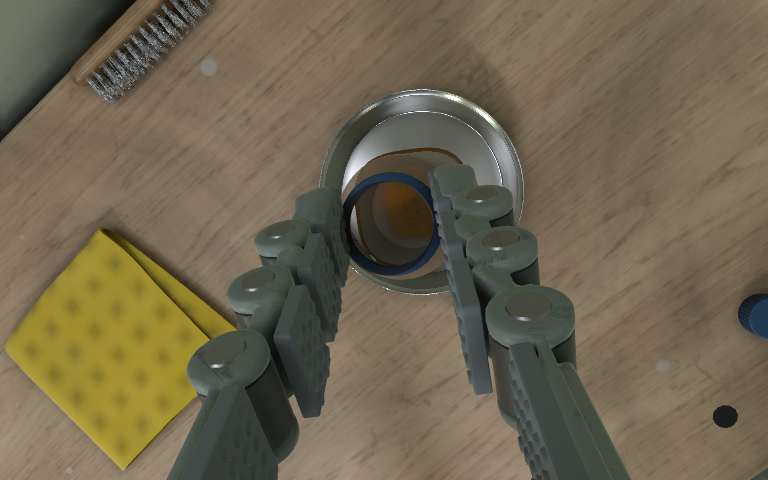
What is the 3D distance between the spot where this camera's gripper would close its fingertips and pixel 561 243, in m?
0.309

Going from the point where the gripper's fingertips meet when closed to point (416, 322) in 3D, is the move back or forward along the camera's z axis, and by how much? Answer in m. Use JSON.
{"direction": "forward", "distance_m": 0.294}

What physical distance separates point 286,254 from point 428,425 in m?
0.359

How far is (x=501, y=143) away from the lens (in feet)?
1.283

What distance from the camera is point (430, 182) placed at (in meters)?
0.157

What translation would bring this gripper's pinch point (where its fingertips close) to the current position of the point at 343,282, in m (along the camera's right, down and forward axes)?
(-0.013, 0.012, 0.002)

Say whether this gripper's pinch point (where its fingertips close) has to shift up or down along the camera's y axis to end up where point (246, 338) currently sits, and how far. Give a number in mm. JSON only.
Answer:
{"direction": "down", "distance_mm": 19}

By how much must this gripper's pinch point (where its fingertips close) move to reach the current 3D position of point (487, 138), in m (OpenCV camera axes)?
(0.077, -0.077, 0.257)

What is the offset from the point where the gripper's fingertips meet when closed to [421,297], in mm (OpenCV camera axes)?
(30, 47, 292)

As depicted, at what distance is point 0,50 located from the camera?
40.7 cm

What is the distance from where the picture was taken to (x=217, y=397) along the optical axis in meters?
0.090

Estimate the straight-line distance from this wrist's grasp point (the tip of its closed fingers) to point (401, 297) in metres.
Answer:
0.298

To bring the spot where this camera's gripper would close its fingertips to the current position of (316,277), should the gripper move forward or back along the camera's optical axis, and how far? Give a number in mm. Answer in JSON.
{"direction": "back", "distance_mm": 25}

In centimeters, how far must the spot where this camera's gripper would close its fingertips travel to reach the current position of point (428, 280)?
26.8

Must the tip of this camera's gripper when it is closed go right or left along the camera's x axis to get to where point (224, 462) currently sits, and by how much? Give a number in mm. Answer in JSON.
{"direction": "left", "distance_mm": 25}

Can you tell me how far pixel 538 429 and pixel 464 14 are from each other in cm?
40.2

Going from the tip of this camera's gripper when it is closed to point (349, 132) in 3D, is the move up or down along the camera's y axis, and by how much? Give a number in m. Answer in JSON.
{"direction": "up", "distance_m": 0.080}

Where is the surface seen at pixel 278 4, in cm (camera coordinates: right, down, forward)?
(-8.5, -18.9, 43.1)

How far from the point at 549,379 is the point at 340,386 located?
0.396m

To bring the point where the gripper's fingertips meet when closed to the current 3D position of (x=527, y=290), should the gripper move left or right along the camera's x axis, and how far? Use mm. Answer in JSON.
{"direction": "right", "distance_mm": 24}
